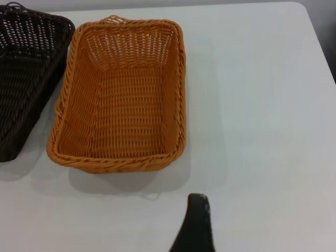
(1) please estimate depth for the brown basket at pixel column 121, row 96
Solution: about 60.0 centimeters
(2) Can you measure the brown basket at pixel column 121, row 96 to the point at column 268, row 228?
Solution: about 33.7 centimeters
(3) How far does the point at column 306, row 183 lie from the point of view of this shot?
Solution: about 49.4 centimeters
(4) How big is the depth gap between the point at column 303, row 69 and the point at column 268, row 228?
Solution: about 16.0 centimeters
(5) Tell me by how much the point at column 26, row 78 is farther from the camera than the point at column 302, row 211.
Solution: about 16.3 centimeters
(6) need distance the point at column 302, row 211 to the point at column 306, row 183
Solution: about 4.7 centimeters
(7) What is the depth value of the point at column 188, row 191?
Solution: about 49.5 centimeters
(8) Can you tell how far the point at column 227, row 74 is from the camera?
Solution: about 62.3 centimeters
